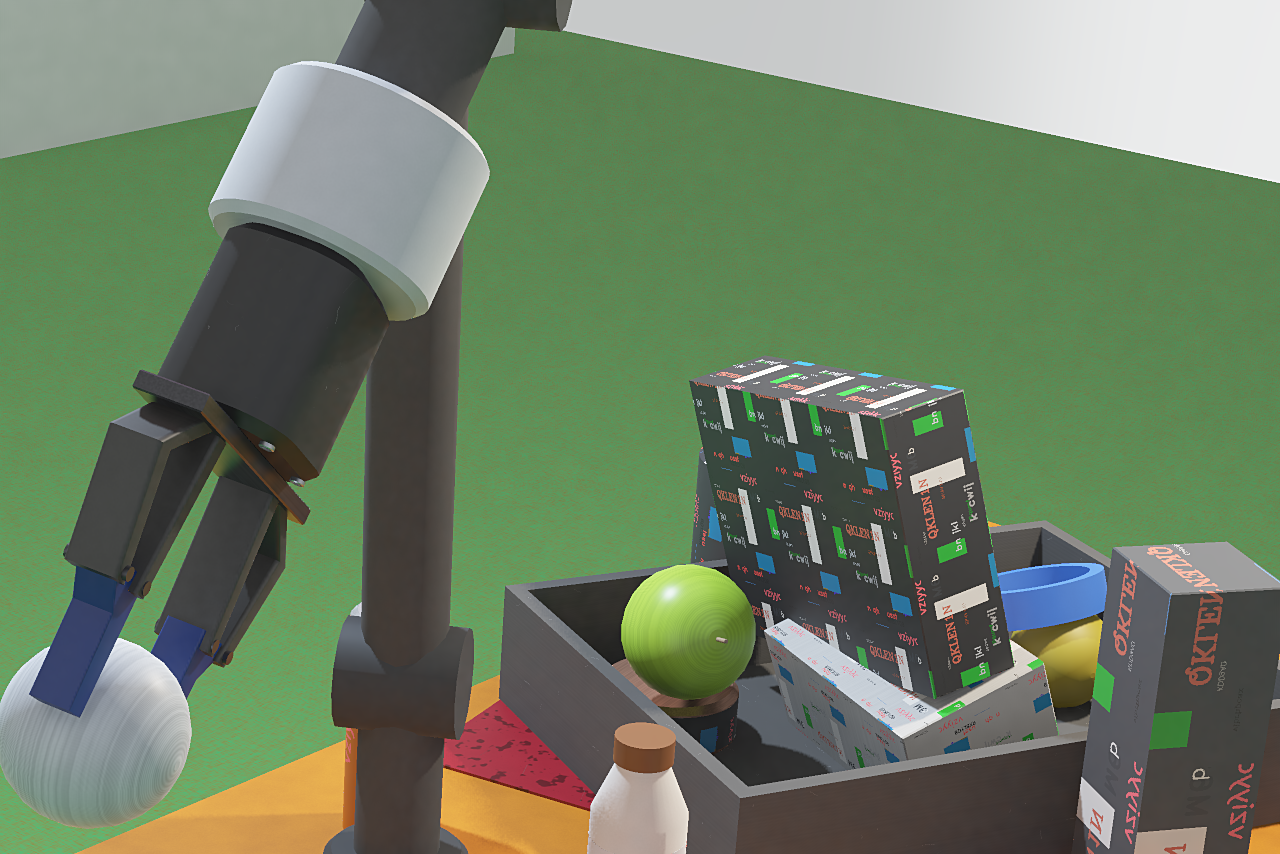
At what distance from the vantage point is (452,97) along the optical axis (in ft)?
2.697

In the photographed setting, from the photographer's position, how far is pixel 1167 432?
436.1 centimetres

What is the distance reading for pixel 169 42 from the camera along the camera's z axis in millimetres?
5982

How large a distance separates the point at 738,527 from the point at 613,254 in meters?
3.619

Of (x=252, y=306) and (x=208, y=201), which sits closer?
(x=252, y=306)

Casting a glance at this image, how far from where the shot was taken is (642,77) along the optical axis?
6.961 m

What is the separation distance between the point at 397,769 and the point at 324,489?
2528mm

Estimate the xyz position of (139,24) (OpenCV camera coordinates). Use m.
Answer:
(-1.120, -0.901, 5.885)

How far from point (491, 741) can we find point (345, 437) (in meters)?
2.518

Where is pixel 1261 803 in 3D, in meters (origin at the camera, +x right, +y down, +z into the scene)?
(0.361, 0.219, 1.527)

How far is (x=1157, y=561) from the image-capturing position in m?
1.380

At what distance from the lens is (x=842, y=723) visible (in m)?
1.530

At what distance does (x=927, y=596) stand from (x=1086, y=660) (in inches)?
8.60

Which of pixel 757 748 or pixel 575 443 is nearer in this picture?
pixel 757 748

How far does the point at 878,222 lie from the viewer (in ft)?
18.409

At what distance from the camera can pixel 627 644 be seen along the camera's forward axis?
1.513 m

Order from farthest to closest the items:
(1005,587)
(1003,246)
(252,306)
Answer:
(1003,246) → (1005,587) → (252,306)
